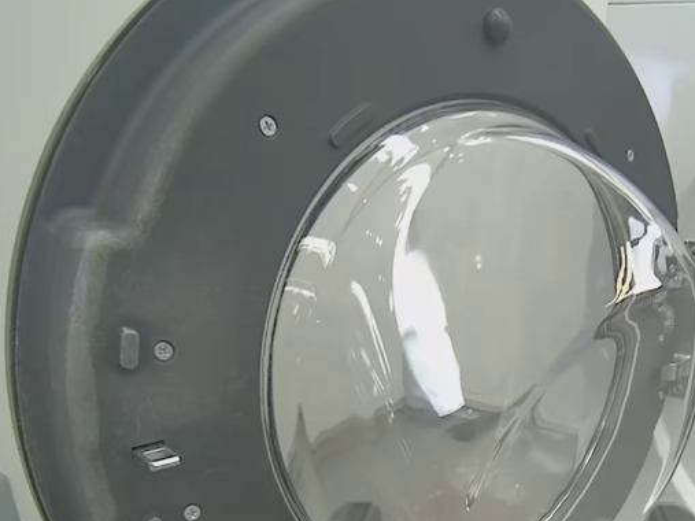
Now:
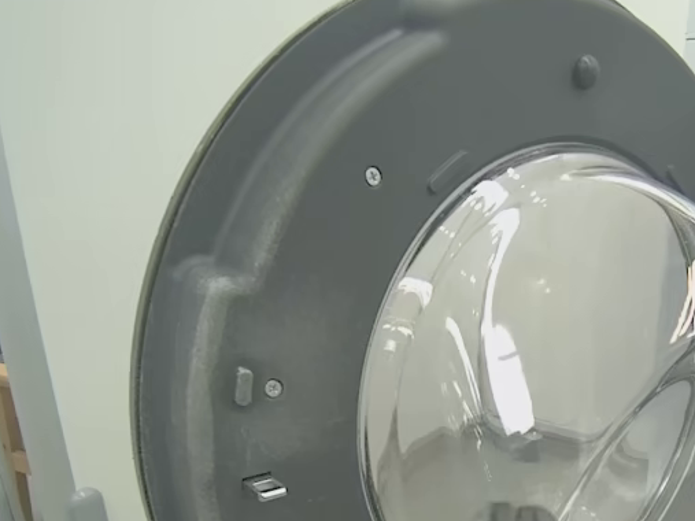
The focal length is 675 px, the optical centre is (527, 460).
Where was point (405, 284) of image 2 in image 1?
[307, 243]
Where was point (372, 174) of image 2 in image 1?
[266, 124]
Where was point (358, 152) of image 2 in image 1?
[251, 100]
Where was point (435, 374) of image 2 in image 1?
[342, 341]
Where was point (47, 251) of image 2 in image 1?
out of view
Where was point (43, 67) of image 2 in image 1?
out of view
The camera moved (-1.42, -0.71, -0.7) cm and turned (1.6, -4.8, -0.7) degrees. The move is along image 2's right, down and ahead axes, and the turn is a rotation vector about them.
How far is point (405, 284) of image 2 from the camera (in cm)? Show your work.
In image 1: (307, 243)
Lens distortion: small
Without the rotation = (307, 243) rotated by (-1.6, 4.8, 0.7) degrees = (372, 266)
Parallax in x = 372 - 405 = -33 px
Pixels from centre = 372 - 527 = -155 px
Depth = (focal length · move right - pixels from centre · move ahead) / parallax = (675 · (-1.42) - (-155) · (-0.7)) / (-33) = (-958.5 - 108.5) / (-33) = -1067 / (-33) = 32.3 cm
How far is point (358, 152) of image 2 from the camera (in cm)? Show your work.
In image 1: (251, 100)
Lens distortion: too large to triangulate
Depth ≈ 28.3 cm
